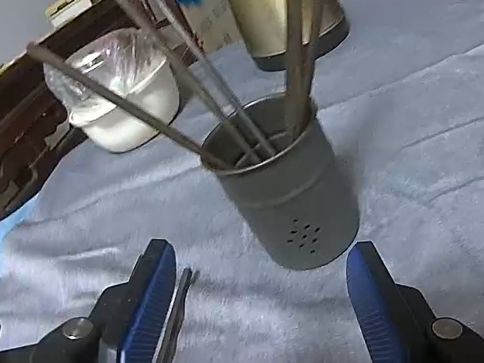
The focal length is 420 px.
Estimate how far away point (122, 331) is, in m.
0.08
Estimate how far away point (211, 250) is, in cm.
34.2
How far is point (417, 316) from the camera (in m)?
0.08
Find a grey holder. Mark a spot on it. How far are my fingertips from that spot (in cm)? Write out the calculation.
Where the fingertips would meet: at (258, 253), depth ~ 12.9 cm
Grey holder: at (295, 200), depth ~ 24.7 cm
Ahead = object depth - fingertip depth = 24.7 - 12.9 = 11.8 cm
Right of the fingertips ~ 2.3 cm
Down from the fingertips ~ 0.0 cm
Total distance = sqrt(ahead**2 + right**2 + down**2) = sqrt(11.8**2 + 2.3**2 + 0.0**2) = 12.0 cm
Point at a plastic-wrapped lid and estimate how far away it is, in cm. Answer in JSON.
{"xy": [120, 60], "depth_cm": 54.2}
